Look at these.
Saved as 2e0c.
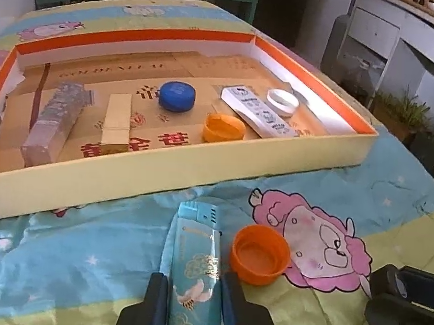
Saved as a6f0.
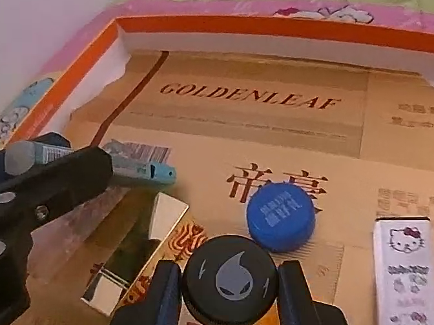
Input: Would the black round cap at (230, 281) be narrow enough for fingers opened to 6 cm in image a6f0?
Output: yes
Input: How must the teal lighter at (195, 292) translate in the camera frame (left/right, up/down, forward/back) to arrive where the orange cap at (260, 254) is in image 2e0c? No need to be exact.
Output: right: 3 cm / up: 1 cm / forward: 3 cm
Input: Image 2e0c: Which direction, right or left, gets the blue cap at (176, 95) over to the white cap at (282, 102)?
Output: right
